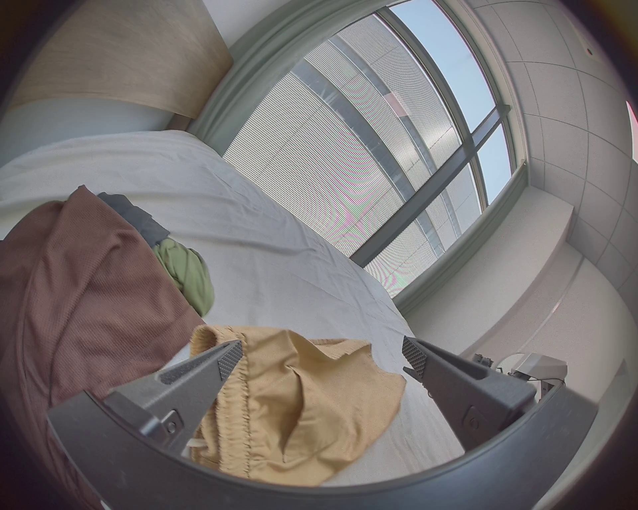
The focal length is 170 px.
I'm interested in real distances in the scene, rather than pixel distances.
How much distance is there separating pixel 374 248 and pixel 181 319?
4.835ft

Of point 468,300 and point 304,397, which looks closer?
point 304,397

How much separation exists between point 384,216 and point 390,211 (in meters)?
0.082

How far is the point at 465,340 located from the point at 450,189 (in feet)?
5.209

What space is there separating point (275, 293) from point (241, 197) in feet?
1.495

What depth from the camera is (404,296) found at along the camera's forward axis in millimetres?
1725

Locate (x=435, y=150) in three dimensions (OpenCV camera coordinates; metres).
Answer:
(1.030, -0.919, 1.199)

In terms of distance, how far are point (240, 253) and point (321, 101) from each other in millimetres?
1076

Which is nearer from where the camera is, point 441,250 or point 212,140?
point 212,140

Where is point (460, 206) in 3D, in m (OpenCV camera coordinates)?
(1.525, -0.521, 1.494)

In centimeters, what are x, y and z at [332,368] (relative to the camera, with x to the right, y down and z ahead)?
(2.6, 21.1, 28.6)

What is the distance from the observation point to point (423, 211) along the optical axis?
1407 mm

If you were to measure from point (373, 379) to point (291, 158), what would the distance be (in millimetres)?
1172

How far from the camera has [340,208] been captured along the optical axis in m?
1.293

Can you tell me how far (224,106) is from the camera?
2.175 ft

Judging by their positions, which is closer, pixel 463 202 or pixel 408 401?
pixel 408 401

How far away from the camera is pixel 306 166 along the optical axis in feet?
3.493

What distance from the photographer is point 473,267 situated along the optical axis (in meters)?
1.637

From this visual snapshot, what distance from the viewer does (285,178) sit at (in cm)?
106.9

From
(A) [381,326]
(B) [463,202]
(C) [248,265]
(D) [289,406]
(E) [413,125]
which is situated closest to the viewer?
(D) [289,406]

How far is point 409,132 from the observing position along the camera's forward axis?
1.073m

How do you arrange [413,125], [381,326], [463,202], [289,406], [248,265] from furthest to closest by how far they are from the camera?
[463,202] > [413,125] > [381,326] > [248,265] > [289,406]

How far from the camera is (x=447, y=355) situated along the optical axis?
5.8 cm
